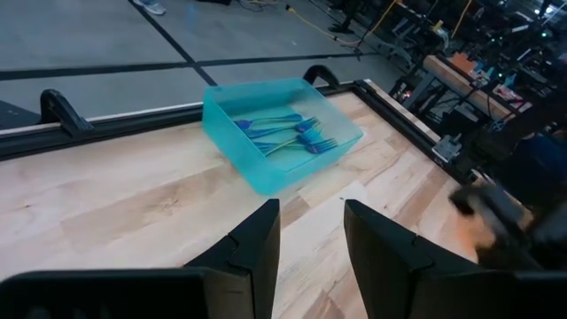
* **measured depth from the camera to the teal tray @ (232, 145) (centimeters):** 41.3
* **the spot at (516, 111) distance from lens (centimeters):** 171.8
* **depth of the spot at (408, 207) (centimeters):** 55.4
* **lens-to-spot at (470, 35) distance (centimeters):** 342.7
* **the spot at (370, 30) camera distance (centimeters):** 419.5
